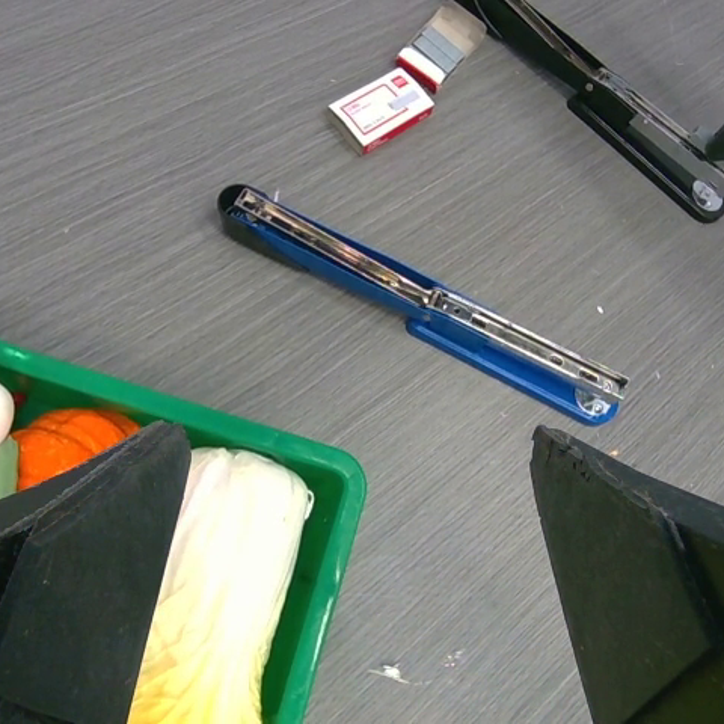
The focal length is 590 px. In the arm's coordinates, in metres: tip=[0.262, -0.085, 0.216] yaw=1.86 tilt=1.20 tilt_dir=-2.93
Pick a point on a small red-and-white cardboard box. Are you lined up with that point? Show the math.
Small red-and-white cardboard box: pixel (391, 104)
Where the gripper would land if lowered vertically: (300, 494)
Offset right in the image ≈ 0.059 m
Offset up in the image ≈ 0.275 m
Image right, in the arm's axes = (cos(yaw), sin(yaw)) = (cos(1.86), sin(1.86)) = (-0.285, 0.958)
Image up, in the arm's axes = (-sin(yaw), cos(yaw)) = (-0.958, -0.285)
Move = offset right × image right + offset up × image up = 0.059 × (-0.285, 0.958) + 0.275 × (-0.958, -0.285) = (-0.280, -0.022) m
New position = tip + move = (0.262, -0.085) + (-0.280, -0.022) = (-0.018, -0.107) m
Distance to move = √((-0.280)² + (-0.022)²) = 0.281 m
Lined up (within 0.02 m)? 0.281 ≥ 0.02, so no
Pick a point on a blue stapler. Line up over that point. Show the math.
Blue stapler: pixel (462, 328)
Where the gripper would land if lowered vertically: (300, 494)
Offset right in the image ≈ 0.102 m
Offset up in the image ≈ 0.107 m
Image right, in the arm's axes = (cos(yaw), sin(yaw)) = (cos(1.86), sin(1.86)) = (-0.285, 0.958)
Image up, in the arm's axes = (-sin(yaw), cos(yaw)) = (-0.958, -0.285)
Move = offset right × image right + offset up × image up = 0.102 × (-0.285, 0.958) + 0.107 × (-0.958, -0.285) = (-0.132, 0.067) m
New position = tip + move = (0.262, -0.085) + (-0.132, 0.067) = (0.130, -0.018) m
Distance to move = √((-0.132)² + 0.067²) = 0.148 m
Lined up before moving (within 0.02 m)? 0.148 ≥ 0.02, so no
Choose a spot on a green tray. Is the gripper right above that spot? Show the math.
Green tray: pixel (53, 383)
Where the gripper would land if lowered vertically: (300, 494)
Offset right in the image ≈ -0.114 m
Offset up in the image ≈ 0.047 m
Image right, in the arm's axes = (cos(yaw), sin(yaw)) = (cos(1.86), sin(1.86)) = (-0.285, 0.958)
Image up, in the arm's axes = (-sin(yaw), cos(yaw)) = (-0.958, -0.285)
Move = offset right × image right + offset up × image up = -0.114 × (-0.285, 0.958) + 0.047 × (-0.958, -0.285) = (-0.013, -0.123) m
New position = tip + move = (0.262, -0.085) + (-0.013, -0.123) = (0.249, -0.208) m
Distance to move = √((-0.013)² + (-0.123)²) = 0.124 m
Lined up (within 0.02 m)? 0.124 ≥ 0.02, so no
